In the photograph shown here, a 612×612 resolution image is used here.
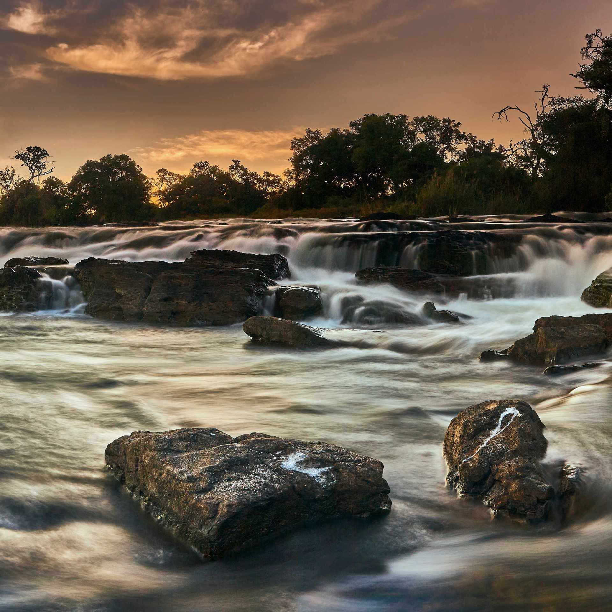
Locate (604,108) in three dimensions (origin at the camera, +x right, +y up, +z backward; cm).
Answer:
(1342, 888, -2814)

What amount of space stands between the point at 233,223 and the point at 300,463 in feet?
63.6

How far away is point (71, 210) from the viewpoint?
4519cm

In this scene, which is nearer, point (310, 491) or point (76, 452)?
point (310, 491)

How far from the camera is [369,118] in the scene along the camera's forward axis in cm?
4859

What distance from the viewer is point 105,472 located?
3848mm

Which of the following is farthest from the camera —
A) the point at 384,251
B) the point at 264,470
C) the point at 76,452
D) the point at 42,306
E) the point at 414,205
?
the point at 414,205

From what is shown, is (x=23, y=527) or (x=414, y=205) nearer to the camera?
(x=23, y=527)

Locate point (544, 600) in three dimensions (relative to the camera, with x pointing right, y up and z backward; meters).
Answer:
(0.87, -1.07, -2.28)

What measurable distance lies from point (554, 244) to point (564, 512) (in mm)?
12624

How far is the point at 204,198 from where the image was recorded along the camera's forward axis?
58.9 m

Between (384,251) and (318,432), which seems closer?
(318,432)

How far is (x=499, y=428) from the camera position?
12.7 feet

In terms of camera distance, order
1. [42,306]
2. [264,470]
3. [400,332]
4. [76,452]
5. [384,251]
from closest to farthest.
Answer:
1. [264,470]
2. [76,452]
3. [400,332]
4. [42,306]
5. [384,251]

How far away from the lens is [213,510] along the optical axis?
2807mm

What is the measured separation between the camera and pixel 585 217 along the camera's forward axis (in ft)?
74.4

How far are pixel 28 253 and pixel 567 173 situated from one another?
22867 mm

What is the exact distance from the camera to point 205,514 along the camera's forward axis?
282 centimetres

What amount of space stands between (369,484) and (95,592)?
142 cm

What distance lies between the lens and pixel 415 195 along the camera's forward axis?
3647 centimetres

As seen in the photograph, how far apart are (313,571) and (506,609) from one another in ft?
2.76

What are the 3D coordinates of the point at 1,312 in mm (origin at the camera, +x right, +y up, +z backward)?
(-5994, -129, -12344)

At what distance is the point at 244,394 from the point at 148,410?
103cm
